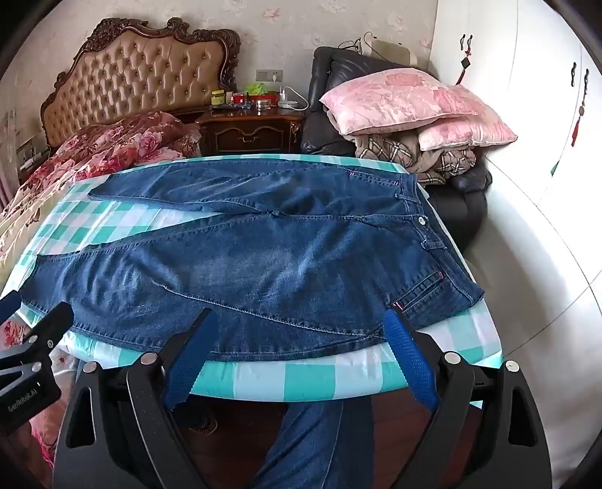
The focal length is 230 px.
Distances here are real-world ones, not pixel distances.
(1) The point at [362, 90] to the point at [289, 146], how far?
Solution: 531 mm
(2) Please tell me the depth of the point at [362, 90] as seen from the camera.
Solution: 716 mm
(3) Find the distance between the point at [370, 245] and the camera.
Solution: 360 mm
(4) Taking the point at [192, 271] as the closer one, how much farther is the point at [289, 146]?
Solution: 827 mm
